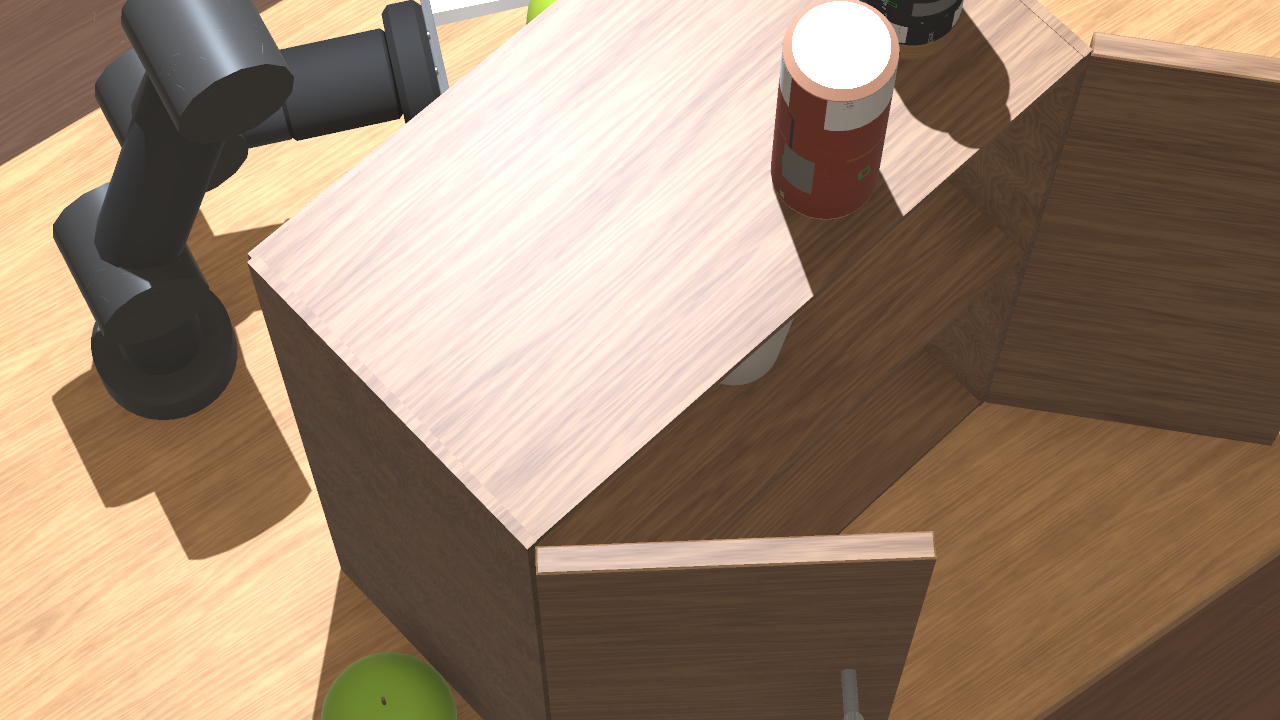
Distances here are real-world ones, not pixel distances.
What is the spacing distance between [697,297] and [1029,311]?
40.8 centimetres

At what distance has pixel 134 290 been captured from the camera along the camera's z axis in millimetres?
1728

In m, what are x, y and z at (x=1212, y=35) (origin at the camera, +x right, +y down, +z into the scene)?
(0.397, -0.225, 2.008)

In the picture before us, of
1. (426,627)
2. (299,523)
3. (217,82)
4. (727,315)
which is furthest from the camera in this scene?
(299,523)

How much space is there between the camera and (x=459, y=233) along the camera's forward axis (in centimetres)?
141.9

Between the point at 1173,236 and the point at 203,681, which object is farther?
the point at 203,681

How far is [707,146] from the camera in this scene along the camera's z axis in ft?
4.715

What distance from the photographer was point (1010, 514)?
187.5cm

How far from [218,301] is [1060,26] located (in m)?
0.667

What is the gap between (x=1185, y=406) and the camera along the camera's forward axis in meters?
1.853

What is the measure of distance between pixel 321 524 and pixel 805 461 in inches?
12.46

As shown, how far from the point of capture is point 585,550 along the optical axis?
1.357m

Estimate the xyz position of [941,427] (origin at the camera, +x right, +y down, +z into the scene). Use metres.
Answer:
(0.197, 0.044, 1.891)

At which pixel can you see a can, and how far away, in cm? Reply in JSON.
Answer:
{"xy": [833, 107], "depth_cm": 130.7}

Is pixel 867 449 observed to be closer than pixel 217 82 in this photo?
No

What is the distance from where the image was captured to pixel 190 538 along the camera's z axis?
1.869 meters

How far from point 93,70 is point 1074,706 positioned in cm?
108.7

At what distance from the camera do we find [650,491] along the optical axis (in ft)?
5.319
